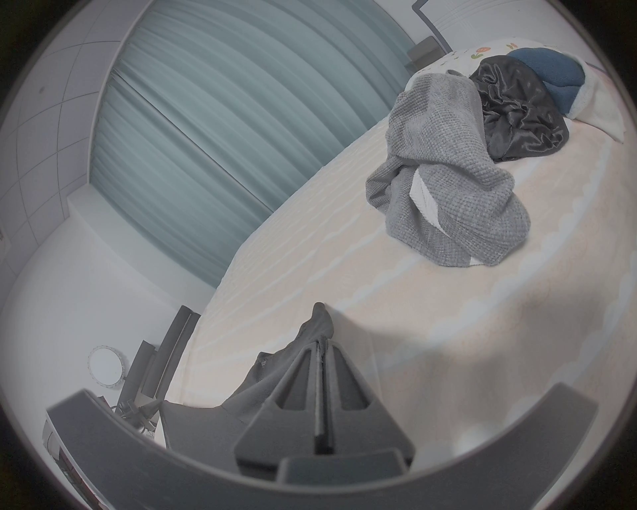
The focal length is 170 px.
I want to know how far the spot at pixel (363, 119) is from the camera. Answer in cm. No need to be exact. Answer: Roughly 96 cm from the viewpoint.
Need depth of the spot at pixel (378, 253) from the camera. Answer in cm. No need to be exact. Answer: 20 cm or so.
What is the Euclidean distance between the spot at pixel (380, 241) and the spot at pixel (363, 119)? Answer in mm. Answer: Best guess: 1202 mm.
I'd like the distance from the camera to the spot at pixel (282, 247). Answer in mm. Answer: 494 mm or so.
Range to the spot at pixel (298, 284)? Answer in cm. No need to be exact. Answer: The camera is 30 cm from the spot at pixel (298, 284).
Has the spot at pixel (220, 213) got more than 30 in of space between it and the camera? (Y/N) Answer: Y
